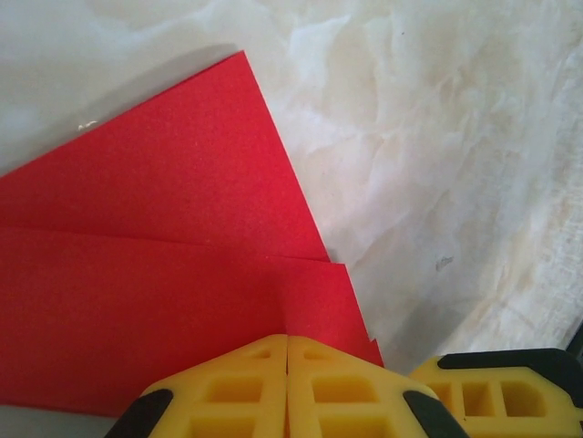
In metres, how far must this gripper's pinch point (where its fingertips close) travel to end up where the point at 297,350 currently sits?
0.014

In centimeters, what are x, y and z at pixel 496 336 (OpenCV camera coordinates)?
(12.6, 6.8, 21.2)

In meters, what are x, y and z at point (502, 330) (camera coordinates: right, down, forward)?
(0.132, 0.066, 0.216)

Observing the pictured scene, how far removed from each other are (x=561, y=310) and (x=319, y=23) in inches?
13.86

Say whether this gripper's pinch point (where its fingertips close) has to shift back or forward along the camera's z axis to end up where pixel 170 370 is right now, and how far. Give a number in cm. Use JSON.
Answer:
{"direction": "back", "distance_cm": 1.9}

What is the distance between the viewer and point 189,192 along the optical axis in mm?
70

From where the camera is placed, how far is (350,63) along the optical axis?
0.302 feet

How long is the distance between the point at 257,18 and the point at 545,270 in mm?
271

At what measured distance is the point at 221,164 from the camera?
0.073m

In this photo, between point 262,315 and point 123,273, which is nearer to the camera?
point 123,273

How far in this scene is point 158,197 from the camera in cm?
6.7

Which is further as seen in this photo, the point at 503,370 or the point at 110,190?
the point at 503,370

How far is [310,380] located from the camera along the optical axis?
0.223 ft

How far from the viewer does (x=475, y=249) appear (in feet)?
0.547

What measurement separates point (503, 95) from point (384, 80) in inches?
3.29

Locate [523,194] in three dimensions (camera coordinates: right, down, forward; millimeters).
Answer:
(129, -15, 193)

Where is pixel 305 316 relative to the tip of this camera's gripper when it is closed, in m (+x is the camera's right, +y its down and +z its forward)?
(0.005, -0.009, 0.004)

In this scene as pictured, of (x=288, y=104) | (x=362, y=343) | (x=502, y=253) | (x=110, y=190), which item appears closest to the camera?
(x=110, y=190)

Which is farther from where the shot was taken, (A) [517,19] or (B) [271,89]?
(A) [517,19]

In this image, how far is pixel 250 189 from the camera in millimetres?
78

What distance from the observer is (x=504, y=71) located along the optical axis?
0.488 feet

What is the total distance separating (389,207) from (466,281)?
8.0cm

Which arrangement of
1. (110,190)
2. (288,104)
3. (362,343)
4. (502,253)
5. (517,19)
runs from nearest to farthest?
1. (110,190)
2. (288,104)
3. (362,343)
4. (517,19)
5. (502,253)

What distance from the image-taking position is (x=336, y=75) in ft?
0.295

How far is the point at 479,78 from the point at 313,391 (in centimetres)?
13.1

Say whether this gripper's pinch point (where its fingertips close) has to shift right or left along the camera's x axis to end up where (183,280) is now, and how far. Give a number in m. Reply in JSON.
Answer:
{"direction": "left", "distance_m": 0.022}
